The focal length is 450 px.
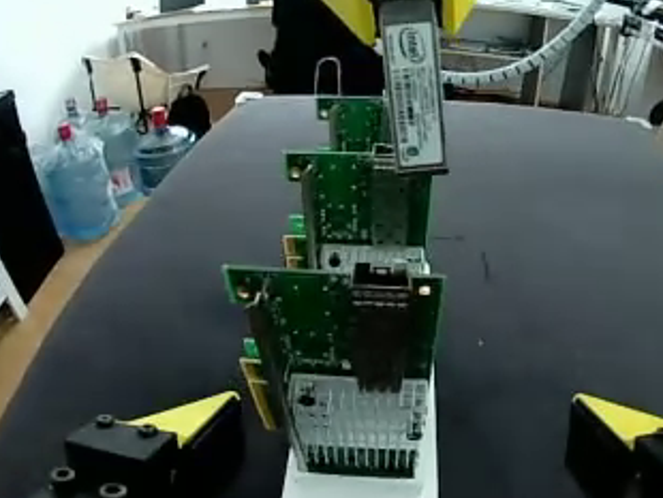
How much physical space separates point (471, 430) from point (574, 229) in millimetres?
248

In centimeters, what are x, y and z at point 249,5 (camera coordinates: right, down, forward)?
(-50.6, -134.5, 223.3)

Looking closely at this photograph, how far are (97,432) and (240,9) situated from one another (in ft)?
8.337

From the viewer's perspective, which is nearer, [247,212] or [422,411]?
[422,411]

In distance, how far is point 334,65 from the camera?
1788mm

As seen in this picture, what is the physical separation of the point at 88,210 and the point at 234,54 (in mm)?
1894

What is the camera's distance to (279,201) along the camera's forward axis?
0.450 meters

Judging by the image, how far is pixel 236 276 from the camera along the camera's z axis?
133 mm

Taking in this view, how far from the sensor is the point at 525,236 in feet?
1.261

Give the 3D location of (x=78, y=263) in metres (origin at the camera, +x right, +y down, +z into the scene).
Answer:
(-1.034, 0.066, 1.618)

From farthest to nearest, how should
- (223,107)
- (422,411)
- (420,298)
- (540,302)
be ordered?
(223,107) → (540,302) → (422,411) → (420,298)

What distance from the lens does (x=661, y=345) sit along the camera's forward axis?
264mm

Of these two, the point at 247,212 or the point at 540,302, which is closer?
the point at 540,302

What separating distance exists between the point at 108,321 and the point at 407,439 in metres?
0.260

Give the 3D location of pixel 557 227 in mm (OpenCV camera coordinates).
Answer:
(214, -20, 390)

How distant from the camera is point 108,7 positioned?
225.2 cm

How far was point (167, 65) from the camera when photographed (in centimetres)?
306.2

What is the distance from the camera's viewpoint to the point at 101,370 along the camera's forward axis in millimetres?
284

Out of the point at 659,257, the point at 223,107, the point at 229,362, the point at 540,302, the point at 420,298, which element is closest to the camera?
the point at 420,298

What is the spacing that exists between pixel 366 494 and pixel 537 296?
0.669 feet

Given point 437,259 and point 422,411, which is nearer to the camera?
point 422,411

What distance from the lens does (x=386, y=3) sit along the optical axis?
4.92 inches

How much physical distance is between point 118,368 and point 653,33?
8.129 feet
